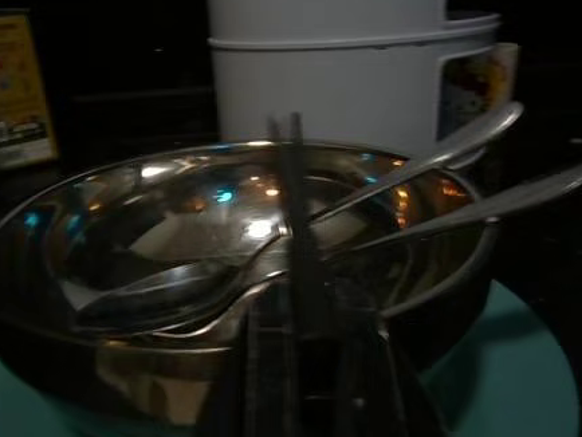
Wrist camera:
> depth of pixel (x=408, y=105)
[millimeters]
about 384 mm
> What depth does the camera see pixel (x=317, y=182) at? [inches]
about 9.4 in
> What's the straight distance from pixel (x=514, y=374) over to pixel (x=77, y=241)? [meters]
about 0.168 m
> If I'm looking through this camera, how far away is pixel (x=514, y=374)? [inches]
about 7.4 in
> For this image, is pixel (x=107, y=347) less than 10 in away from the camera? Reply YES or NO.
YES
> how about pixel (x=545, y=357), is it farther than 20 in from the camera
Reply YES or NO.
NO
